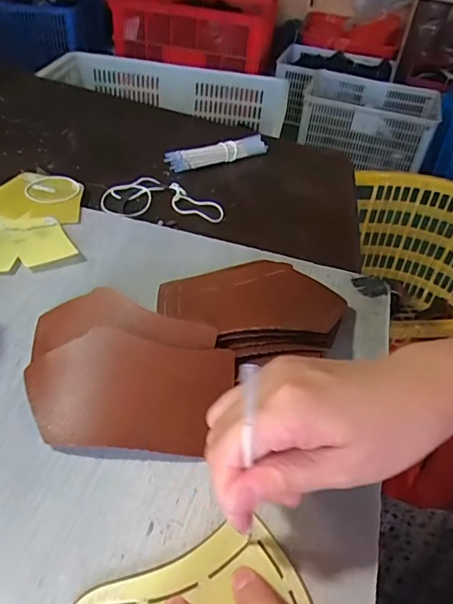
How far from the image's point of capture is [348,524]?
0.908 feet

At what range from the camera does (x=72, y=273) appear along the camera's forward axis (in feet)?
1.40

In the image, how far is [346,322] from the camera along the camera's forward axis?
0.39 meters

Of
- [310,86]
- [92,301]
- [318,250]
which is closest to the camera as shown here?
[92,301]

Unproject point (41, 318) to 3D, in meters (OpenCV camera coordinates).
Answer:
(-0.146, 0.013, 0.380)

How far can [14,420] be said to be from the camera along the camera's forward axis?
31.4 centimetres

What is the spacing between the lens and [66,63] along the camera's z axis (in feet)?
4.61

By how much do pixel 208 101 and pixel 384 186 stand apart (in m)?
0.62

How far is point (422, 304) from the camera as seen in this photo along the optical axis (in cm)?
122.0

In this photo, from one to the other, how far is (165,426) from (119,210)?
283 mm

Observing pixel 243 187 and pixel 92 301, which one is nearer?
pixel 92 301

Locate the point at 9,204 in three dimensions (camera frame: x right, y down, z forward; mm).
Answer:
(-220, -99, 489)

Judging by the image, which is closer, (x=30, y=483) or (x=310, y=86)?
(x=30, y=483)

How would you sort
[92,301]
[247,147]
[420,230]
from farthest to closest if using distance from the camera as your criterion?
[420,230]
[247,147]
[92,301]

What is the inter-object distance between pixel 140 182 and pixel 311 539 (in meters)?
0.42

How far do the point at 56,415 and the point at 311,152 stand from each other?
18.60 inches

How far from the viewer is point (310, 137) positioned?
2.47 metres

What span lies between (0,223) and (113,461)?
28.5cm

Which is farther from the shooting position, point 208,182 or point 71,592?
point 208,182

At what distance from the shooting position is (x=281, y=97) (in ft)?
4.50

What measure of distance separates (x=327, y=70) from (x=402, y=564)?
8.370 feet

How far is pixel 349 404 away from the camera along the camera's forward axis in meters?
0.22

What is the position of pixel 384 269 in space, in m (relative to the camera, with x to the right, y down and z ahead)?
(0.398, -0.081, 1.213)
